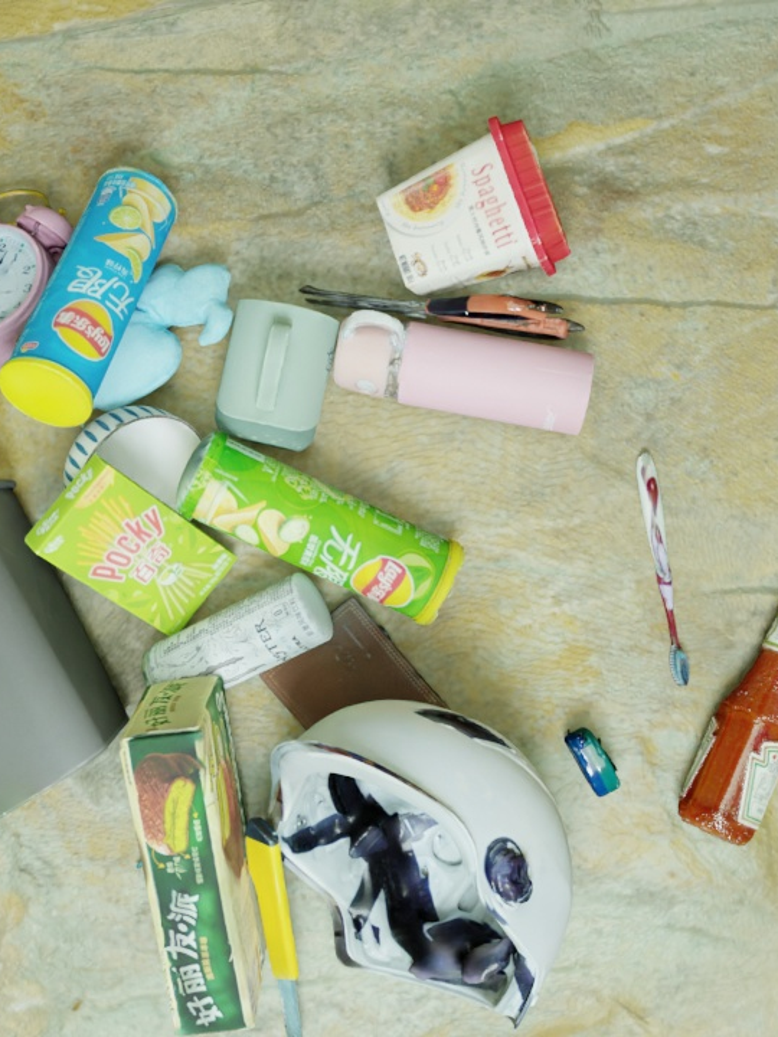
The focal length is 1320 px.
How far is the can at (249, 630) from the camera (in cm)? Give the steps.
Opposite edges: (146, 684), (322, 597)
True span across the line of sight ≈ 15.3 cm
Span in the image = √((322 - 146)² + (684 - 597)²) = 196 px
Distance from the camera = focal length × true span / span in the image = 1320 × 15.3 / 196 = 103.0 cm
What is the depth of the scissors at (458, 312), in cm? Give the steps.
Opposite edges: (303, 285), (582, 325)
True span across the line of sight ≈ 22.0 cm
Span in the image = √((582 - 303)² + (325 - 285)²) = 282 px
Distance from the camera = focal length × true span / span in the image = 1320 × 22.0 / 282 = 103.0 cm
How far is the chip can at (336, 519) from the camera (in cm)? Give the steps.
Opposite edges: (186, 466), (450, 589)
True span across the line of sight ≈ 22.4 cm
Span in the image = √((450 - 186)² + (589 - 466)²) = 291 px
Distance from the camera = focal length × true span / span in the image = 1320 × 22.4 / 291 = 101.6 cm
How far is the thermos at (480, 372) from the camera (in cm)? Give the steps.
Opposite edges: (335, 347), (589, 396)
True span across the line of sight ≈ 20.1 cm
Span in the image = √((589 - 335)² + (396 - 347)²) = 259 px
Distance from the camera = focal length × true span / span in the image = 1320 × 20.1 / 259 = 102.4 cm
